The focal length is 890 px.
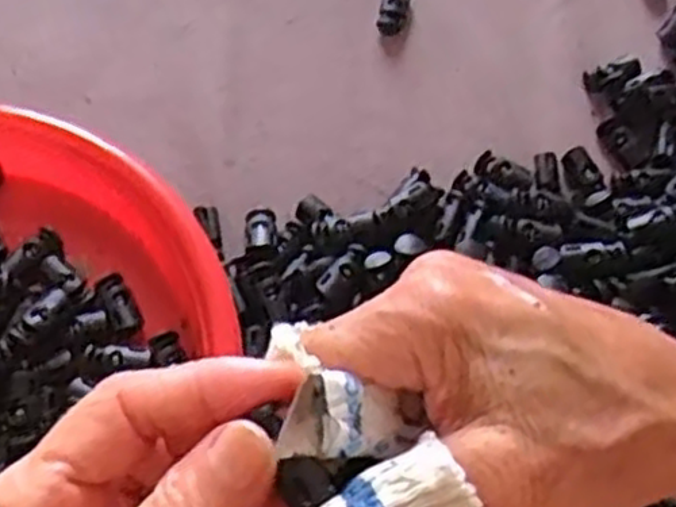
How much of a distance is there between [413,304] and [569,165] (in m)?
0.23

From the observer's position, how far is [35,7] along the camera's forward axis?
447mm

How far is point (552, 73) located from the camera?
0.44 meters

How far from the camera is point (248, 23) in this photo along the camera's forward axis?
1.457 ft

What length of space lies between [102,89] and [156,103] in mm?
28

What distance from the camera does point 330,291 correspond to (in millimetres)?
372

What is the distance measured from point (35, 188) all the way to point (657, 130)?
291 millimetres

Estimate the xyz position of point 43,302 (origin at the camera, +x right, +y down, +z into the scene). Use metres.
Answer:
(-0.121, 0.020, 0.366)

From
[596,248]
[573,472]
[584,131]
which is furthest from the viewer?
[584,131]

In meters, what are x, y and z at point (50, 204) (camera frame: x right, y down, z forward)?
(-0.131, -0.022, 0.403)

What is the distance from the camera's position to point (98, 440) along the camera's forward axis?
207 mm

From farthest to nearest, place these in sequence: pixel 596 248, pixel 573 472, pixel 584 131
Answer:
pixel 584 131, pixel 596 248, pixel 573 472

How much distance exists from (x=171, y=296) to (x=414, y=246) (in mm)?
108

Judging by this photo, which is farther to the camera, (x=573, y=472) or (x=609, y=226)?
(x=609, y=226)

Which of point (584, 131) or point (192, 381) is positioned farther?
point (584, 131)

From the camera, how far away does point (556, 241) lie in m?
0.39

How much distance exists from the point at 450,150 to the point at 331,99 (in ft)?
0.21

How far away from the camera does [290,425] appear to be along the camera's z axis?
7.96 inches

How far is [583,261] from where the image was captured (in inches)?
14.99

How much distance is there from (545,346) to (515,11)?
29.3 cm

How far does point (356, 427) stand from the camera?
21.1cm

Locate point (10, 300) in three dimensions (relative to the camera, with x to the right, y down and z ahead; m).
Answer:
(-0.137, 0.020, 0.372)

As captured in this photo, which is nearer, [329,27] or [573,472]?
[573,472]
